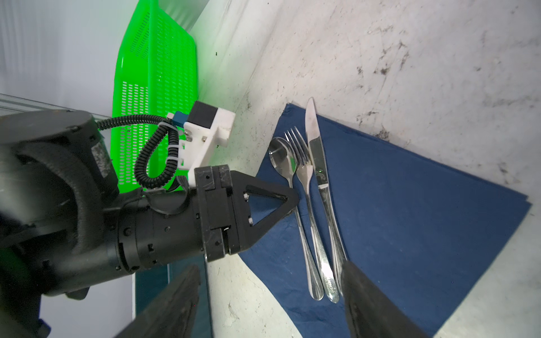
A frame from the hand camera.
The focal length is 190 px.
Prompt: Which direction, left or right, do you sweep the knife at x=310, y=120 to get it closer to the gripper, as the camera sees it?
Options: right | left
Response: left

Prompt: To keep the part of the green plastic basket at x=156, y=67 in view, which half of the photo should you cover, the right or left?
Options: left | right
Response: right

